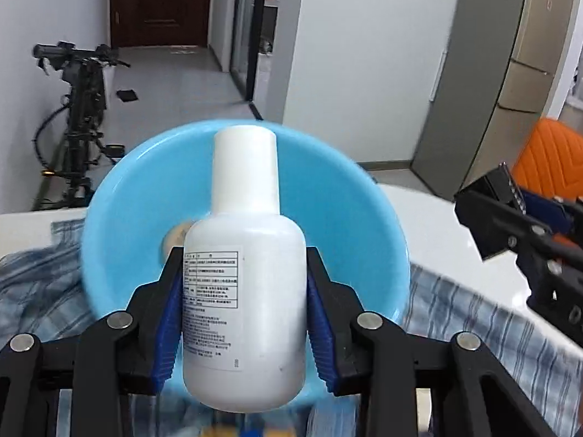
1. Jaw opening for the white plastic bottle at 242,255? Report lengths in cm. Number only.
3.8
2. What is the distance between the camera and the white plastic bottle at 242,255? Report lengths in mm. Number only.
94
